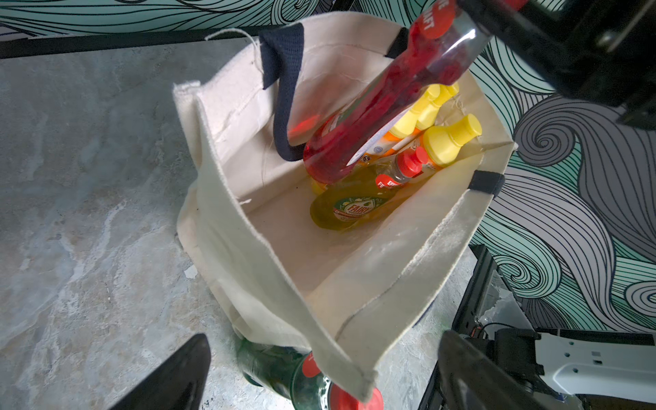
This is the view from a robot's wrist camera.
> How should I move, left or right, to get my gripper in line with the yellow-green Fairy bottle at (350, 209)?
Right, I think.
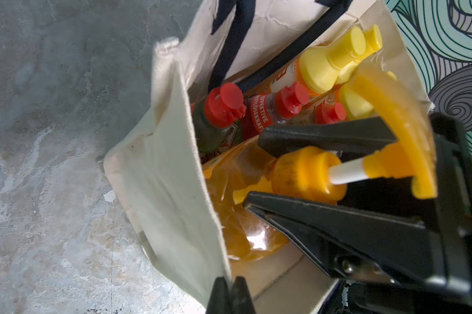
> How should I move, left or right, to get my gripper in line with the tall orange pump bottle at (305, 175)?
Right, I think.
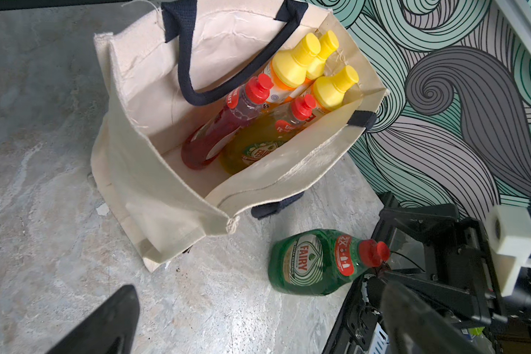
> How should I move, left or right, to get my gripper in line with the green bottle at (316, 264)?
Right, I think.
